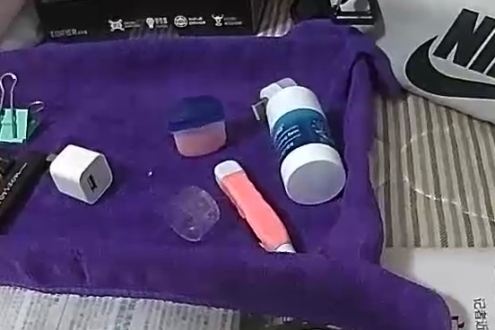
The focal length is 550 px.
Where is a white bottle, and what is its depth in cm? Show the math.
Location: (302, 143)
Edge pixels: (275, 149), (330, 134)
Apparent span = √((330 − 275)² + (149 − 134)²) = 57 px
Real span ≈ 3.3 cm
Distance from the camera = focal length × real span ÷ apparent span = 550 × 3.3 ÷ 57 = 31.8 cm
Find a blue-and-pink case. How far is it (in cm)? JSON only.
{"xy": [197, 125], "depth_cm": 33.6}
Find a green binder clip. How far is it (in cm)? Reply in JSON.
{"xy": [9, 121], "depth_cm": 37.1}
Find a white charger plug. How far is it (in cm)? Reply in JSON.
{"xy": [81, 172], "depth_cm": 31.2}
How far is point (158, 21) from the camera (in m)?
0.46
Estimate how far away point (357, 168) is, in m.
0.30
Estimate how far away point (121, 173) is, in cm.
34.8
